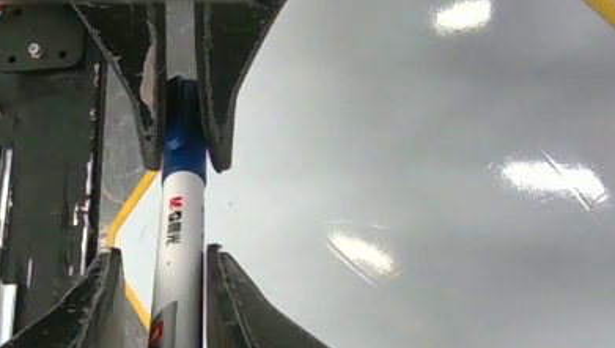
**what's the real distance the spot at (187, 292) to the spot at (159, 43)
No need to be exact.**
2 inches.

**Estimate the distance between the camera and the spot at (200, 276). No need to be exact.**
5 inches.

**If I'm looking through this camera, how far away is the spot at (36, 13)? No need to be exact.**
19 inches.

